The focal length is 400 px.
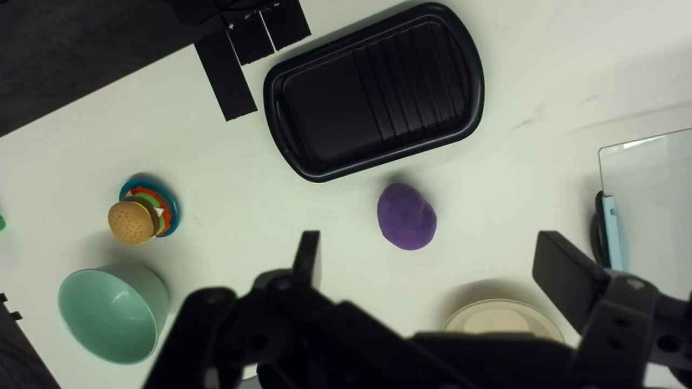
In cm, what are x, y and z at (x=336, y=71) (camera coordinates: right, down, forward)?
(-1.2, -15.0, 48.2)

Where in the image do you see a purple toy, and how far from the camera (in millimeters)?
(407, 218), 470 millimeters

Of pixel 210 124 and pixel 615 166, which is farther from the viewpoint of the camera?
pixel 210 124

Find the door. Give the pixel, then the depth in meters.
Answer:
(660, 200), 0.456 meters

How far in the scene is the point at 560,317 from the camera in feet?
1.75

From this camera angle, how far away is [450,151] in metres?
0.49

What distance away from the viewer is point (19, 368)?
1.96 metres

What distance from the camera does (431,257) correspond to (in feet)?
1.78

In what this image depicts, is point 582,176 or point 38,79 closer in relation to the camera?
point 582,176

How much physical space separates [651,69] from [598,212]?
159mm

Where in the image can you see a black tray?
(373, 91)

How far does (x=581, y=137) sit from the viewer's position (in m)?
0.45

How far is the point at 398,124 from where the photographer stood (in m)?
0.49

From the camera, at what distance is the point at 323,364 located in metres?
0.10

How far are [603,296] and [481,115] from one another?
36.7 cm

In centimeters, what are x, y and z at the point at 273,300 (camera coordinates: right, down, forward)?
(-2.0, 2.9, 11.0)

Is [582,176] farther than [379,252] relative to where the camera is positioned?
No

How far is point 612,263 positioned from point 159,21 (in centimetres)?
149.7

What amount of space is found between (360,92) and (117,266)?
0.47 meters

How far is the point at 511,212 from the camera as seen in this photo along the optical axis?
49.7 centimetres
